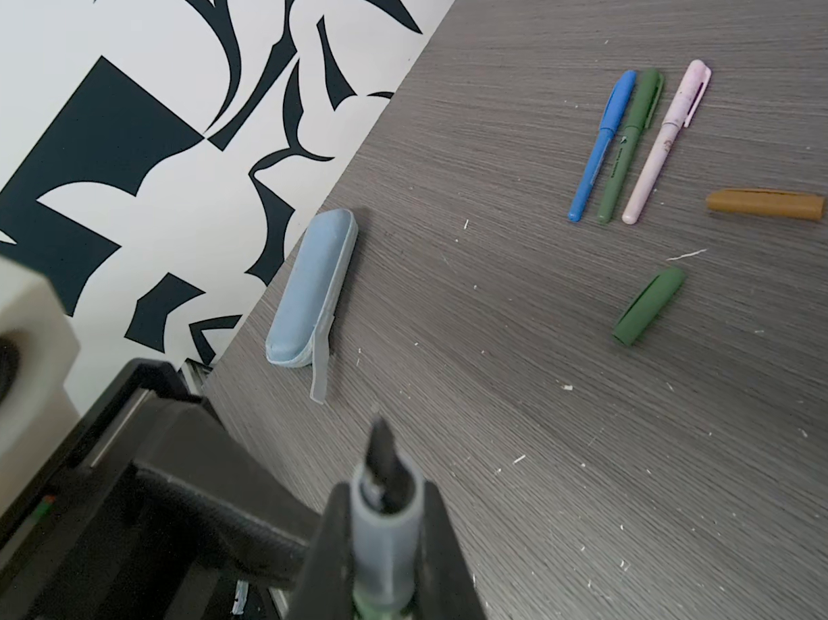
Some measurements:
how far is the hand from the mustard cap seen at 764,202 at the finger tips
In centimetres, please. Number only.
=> 31.6
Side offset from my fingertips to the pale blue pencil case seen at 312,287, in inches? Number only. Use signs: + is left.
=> +2.8
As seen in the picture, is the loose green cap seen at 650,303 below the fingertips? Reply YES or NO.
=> NO
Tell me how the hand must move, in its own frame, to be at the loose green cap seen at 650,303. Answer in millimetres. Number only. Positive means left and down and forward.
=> (-181, +80, +189)
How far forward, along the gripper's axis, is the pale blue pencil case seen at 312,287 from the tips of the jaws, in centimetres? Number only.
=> 36.1
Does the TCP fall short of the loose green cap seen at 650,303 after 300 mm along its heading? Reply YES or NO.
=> NO
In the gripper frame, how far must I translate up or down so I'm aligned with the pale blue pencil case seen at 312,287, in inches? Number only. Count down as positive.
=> +6.8
